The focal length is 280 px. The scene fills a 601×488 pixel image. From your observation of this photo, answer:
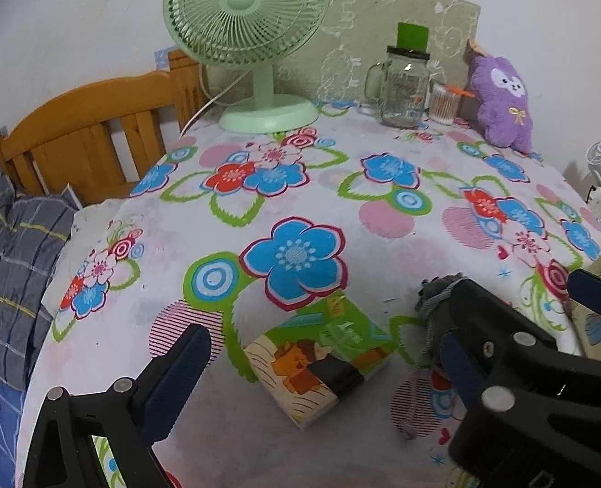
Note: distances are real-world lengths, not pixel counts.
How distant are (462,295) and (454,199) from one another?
0.751ft

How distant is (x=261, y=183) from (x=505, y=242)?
26.7 centimetres

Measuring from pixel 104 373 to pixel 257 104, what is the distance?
0.437 metres

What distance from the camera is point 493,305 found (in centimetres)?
7.3

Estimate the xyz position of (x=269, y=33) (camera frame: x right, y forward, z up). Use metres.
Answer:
(-0.044, 0.277, 0.262)

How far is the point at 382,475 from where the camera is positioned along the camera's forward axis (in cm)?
10.7

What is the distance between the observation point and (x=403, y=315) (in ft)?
0.596

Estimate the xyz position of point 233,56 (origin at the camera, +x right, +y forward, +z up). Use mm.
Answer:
(-93, 300, 244)

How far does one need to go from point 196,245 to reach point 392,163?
0.251m

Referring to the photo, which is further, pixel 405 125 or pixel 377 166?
pixel 405 125

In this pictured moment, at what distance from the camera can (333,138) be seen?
38.7 cm

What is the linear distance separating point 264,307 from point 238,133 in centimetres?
32.0

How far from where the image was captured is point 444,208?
267 millimetres

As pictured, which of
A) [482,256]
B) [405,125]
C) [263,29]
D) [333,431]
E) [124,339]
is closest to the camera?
[333,431]

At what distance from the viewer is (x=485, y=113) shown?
0.404 meters

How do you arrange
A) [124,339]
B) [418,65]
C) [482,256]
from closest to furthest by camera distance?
[124,339]
[482,256]
[418,65]

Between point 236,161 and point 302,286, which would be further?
point 236,161

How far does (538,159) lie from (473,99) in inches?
7.28

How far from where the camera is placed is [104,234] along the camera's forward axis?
0.819ft

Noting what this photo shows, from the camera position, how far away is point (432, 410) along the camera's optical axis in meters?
0.131

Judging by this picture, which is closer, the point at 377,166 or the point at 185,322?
the point at 185,322

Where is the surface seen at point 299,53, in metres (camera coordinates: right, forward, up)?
(-0.010, 0.468, 0.379)

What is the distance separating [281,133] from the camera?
40.6cm
